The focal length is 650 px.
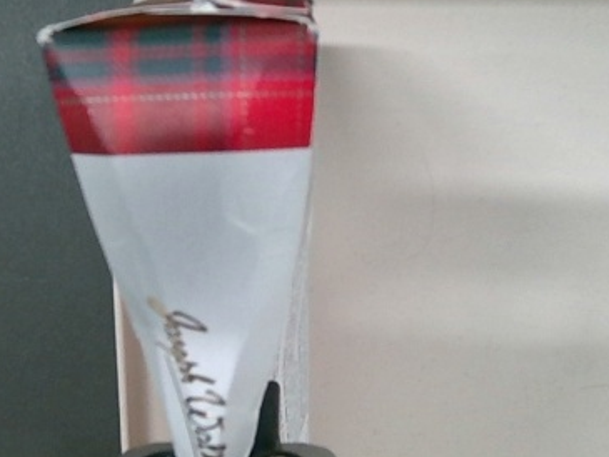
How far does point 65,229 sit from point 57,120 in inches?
1.66

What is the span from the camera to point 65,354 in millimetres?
259

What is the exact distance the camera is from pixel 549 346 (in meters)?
0.274

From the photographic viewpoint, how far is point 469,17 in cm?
24.7

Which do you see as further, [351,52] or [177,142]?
[351,52]

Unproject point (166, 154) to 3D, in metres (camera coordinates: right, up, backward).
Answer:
(-0.024, 0.013, -0.112)

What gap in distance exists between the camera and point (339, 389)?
270mm

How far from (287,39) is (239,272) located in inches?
1.68

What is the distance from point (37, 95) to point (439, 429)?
211mm

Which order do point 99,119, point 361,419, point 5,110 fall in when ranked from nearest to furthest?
1. point 99,119
2. point 5,110
3. point 361,419

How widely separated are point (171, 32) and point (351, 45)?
0.148 metres

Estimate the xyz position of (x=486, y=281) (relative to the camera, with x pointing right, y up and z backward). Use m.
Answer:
(0.074, -0.021, -0.266)

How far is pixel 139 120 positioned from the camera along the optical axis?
110mm

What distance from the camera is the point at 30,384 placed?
0.260 meters

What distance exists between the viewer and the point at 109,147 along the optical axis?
0.111m

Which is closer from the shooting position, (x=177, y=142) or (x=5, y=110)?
(x=177, y=142)

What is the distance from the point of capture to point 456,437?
278 mm

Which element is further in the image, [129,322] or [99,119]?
[129,322]

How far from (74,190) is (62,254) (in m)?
0.026

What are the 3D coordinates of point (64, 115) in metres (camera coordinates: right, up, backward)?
(-0.042, 0.020, -0.112)

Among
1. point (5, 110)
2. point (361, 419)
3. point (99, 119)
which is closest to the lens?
point (99, 119)

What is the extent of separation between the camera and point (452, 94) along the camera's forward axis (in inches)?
9.92

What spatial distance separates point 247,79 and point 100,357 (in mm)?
183
